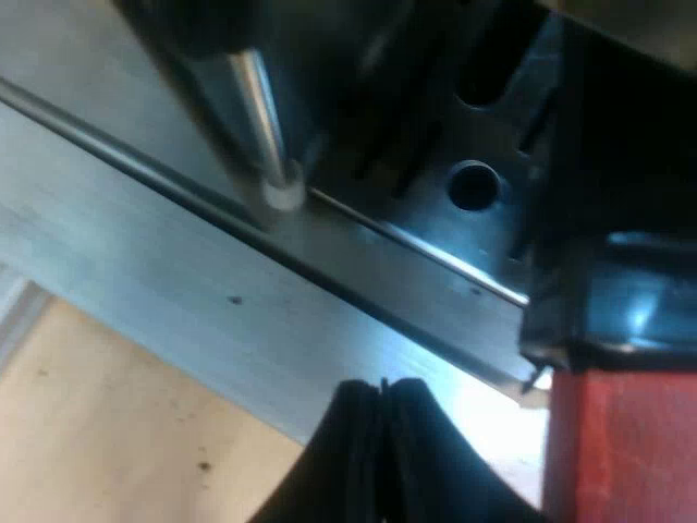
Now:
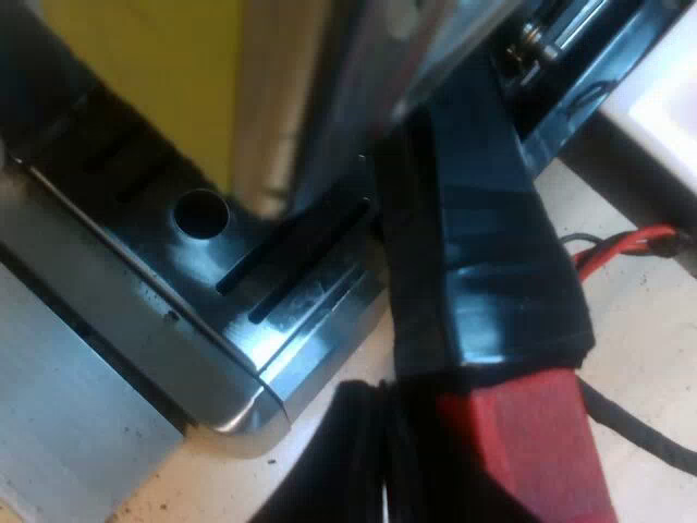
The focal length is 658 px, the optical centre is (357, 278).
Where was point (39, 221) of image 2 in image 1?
[332, 236]
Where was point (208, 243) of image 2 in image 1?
[490, 214]
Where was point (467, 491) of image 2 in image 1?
on the gripper
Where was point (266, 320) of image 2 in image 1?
hidden
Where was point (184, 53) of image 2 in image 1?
out of view
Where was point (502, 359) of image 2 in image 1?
moved
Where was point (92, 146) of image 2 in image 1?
[356, 152]
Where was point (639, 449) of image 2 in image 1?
out of view
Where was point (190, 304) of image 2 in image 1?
[488, 276]
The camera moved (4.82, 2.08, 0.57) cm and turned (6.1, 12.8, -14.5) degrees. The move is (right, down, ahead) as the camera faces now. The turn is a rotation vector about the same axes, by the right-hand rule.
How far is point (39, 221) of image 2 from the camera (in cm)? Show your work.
In image 1: (332, 236)
Lens distortion: small
With the camera's turn undone = (332, 236) rotated by (-6.1, -12.8, 14.5) degrees = (186, 281)
Parallax in x = 186 - 39 = 147 px
Pixels from centre = 186 - 357 = -171 px
Depth = (focal length * move right - pixels from centre * move ahead) / parallax = (658 * 4.82 - (-171) * 0.57) / 147 = (3171.56 - (-97.47)) / 147 = 3269.03 / 147 = 22.2 cm
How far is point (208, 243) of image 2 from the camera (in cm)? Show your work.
In image 1: (490, 214)
Lens distortion: small
With the camera's turn undone = (490, 214) rotated by (-6.1, -12.8, 14.5) degrees = (345, 301)
Parallax in x = 345 - 208 = 137 px
Pixels from centre = 345 - 357 = -12 px
Depth = (focal length * move right - pixels from centre * move ahead) / parallax = (658 * 4.82 - (-12) * 0.57) / 137 = (3171.56 - (-6.84)) / 137 = 3178.4 / 137 = 23.2 cm
